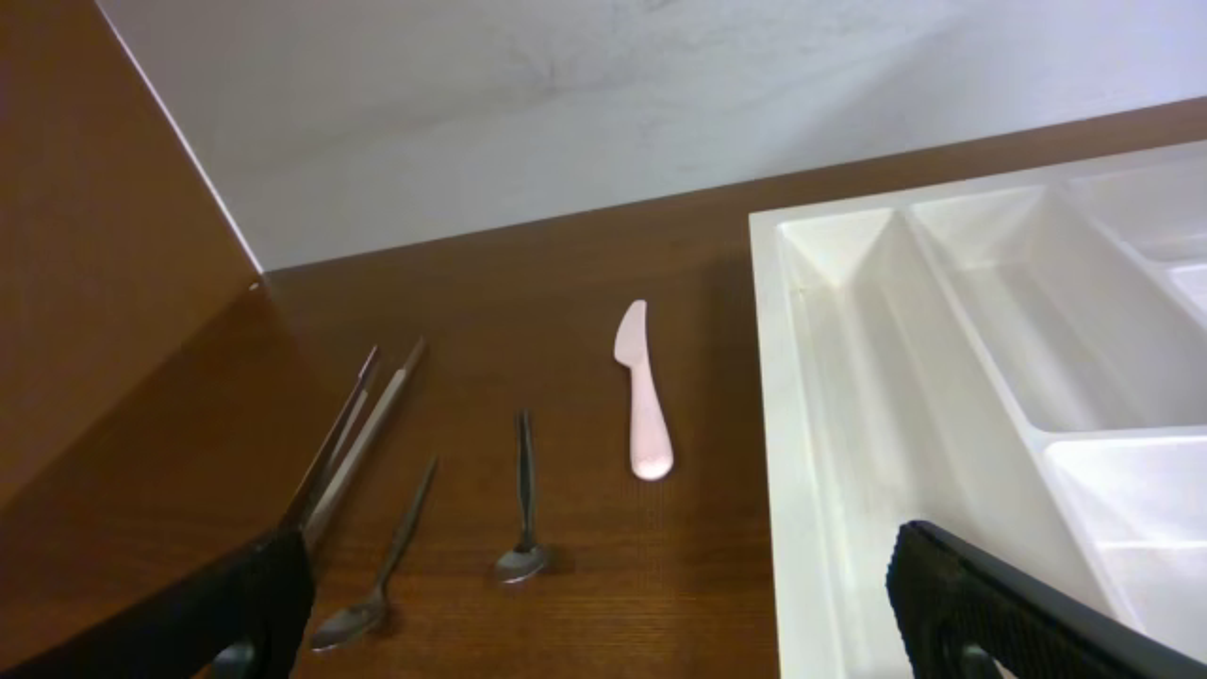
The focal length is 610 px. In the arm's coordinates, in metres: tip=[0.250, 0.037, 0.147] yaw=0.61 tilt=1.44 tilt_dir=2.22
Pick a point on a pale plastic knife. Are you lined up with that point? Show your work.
Pale plastic knife: at (651, 455)
Spot straight below the gripper: below the picture
Error right in the picture ~ -0.013 m
Error up in the picture ~ 0.170 m
Picture right, in the arm's axes = (cos(yaw), sin(yaw)) = (cos(0.61), sin(0.61)) = (0.820, 0.573)
Picture up, in the arm's axes = (-sin(yaw), cos(yaw)) = (-0.573, 0.820)
Move = error right * picture right + error up * picture up = -0.013 * (0.820, 0.573) + 0.170 * (-0.573, 0.820) = (-0.108, 0.132) m
New position = tip + move = (0.250, 0.037) + (-0.108, 0.132) = (0.142, 0.169) m
Distance to move = sqrt((-0.108)**2 + 0.132**2) = 0.171 m
Lined up (within 0.02 m)? 0.171 >= 0.02, so no
